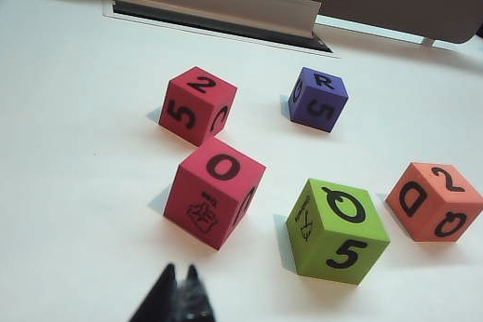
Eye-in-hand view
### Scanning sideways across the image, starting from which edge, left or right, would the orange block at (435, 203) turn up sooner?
right

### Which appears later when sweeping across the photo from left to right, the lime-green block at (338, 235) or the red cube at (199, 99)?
the lime-green block

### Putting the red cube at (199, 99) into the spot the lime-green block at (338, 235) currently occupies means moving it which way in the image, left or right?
right

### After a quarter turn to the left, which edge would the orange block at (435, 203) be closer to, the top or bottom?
top

